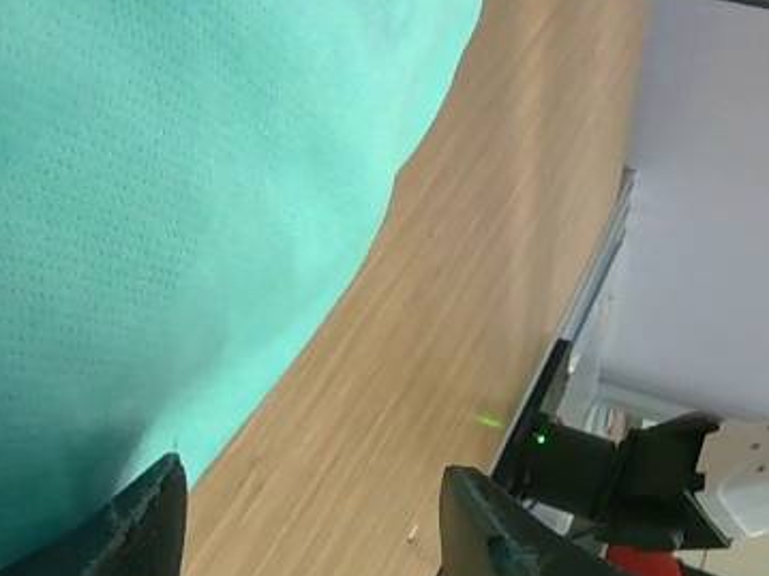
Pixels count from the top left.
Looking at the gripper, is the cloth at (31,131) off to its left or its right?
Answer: left
